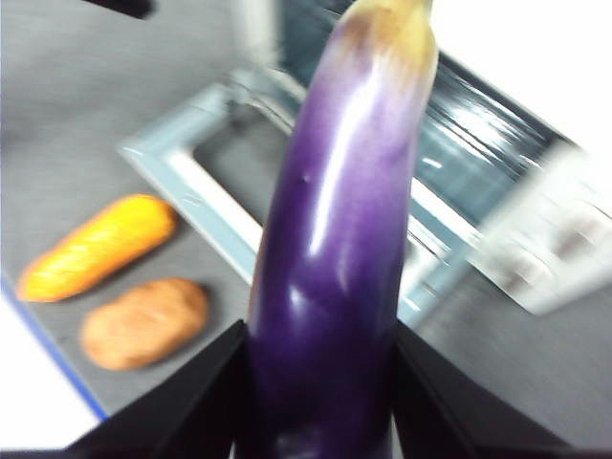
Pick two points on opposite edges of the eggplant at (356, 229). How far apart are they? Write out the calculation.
True span ≈ 3.2 cm
Edge pixels: (270, 218), (405, 236)
Span in the image = √((405 - 270)² + (236 - 218)²) = 136 px
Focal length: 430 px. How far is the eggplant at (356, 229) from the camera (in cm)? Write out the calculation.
Depth = focal length × true span / span in the image = 430 × 3.2 / 136 = 10.1 cm
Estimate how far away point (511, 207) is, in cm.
30.3
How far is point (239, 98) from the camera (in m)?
0.49
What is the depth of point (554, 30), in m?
0.21
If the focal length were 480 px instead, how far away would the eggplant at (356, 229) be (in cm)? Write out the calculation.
Depth = focal length × true span / span in the image = 480 × 3.2 / 136 = 11.3 cm
